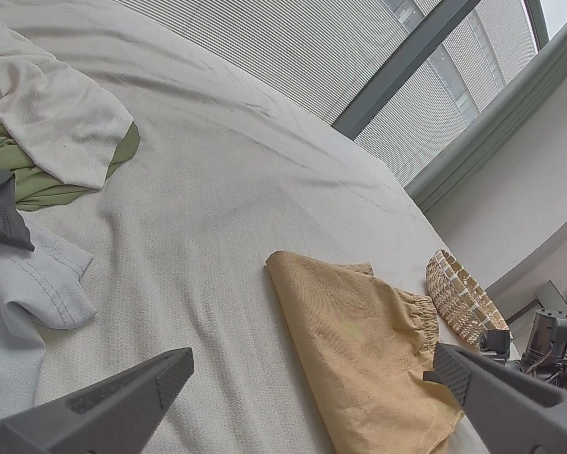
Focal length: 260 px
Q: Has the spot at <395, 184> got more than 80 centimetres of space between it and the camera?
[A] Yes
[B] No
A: [A]
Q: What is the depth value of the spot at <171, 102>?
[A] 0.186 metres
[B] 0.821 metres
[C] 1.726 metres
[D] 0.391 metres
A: [D]
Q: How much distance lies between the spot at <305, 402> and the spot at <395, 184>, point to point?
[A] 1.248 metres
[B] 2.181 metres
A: [A]
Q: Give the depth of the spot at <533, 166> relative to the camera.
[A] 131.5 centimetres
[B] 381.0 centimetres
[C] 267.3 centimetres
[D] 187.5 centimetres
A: [A]
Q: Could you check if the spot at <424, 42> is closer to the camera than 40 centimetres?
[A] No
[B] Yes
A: [A]
